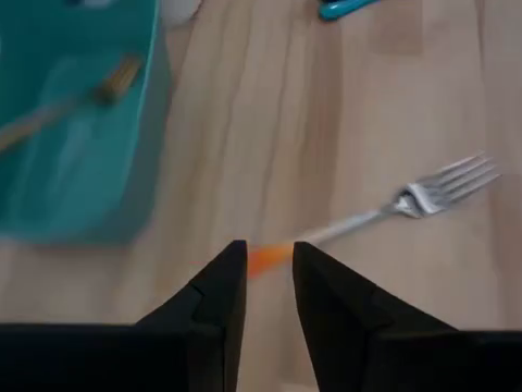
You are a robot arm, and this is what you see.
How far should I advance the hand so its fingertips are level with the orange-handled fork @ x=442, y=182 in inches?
around 5.9 in

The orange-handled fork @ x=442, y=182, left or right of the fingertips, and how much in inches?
right by 5.3 in

